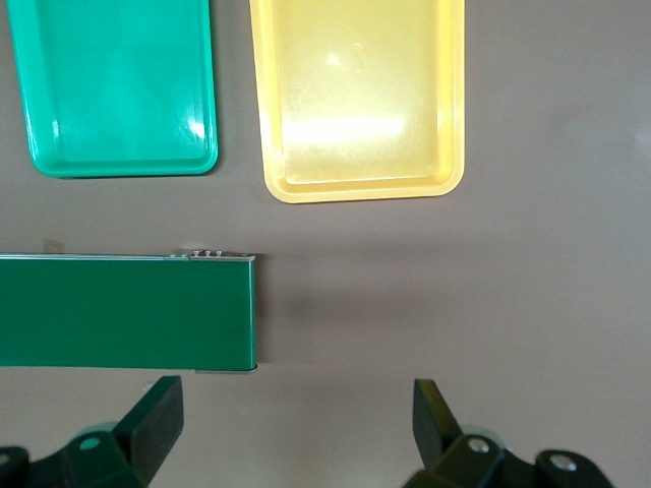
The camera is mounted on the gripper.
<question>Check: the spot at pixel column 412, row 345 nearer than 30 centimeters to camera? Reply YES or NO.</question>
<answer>NO</answer>
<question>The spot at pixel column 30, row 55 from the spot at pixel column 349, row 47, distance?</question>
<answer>41.8 centimeters</answer>
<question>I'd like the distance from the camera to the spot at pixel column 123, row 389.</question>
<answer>60.4 centimeters</answer>
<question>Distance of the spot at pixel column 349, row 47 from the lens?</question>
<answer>51.6 centimeters</answer>
